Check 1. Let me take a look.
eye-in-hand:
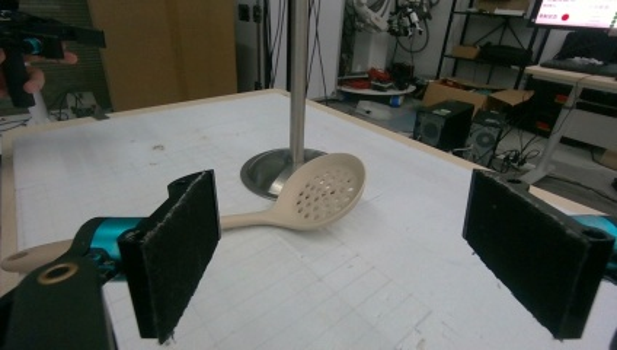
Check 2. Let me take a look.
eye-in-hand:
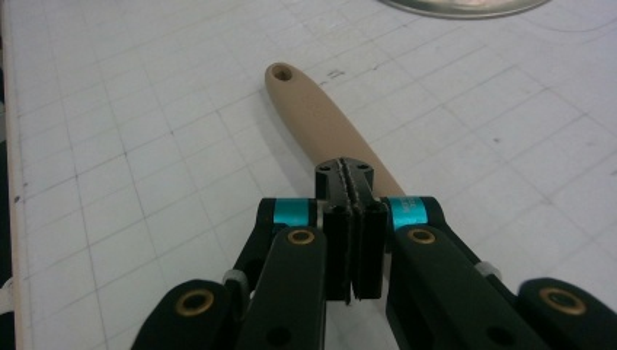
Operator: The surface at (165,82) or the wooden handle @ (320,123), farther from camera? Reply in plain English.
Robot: The surface at (165,82) is the farther one.
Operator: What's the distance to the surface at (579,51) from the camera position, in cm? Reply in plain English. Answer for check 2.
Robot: Around 16.2 cm.
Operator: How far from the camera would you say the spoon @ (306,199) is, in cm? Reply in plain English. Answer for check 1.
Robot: The camera is 34.6 cm from the spoon @ (306,199).
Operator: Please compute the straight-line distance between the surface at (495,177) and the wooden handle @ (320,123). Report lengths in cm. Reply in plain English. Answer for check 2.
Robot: Estimated: 7.5 cm.
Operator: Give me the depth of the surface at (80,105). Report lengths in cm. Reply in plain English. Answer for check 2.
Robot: 17.0 cm or so.
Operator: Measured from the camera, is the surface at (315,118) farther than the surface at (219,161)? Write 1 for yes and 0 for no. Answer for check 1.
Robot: 1
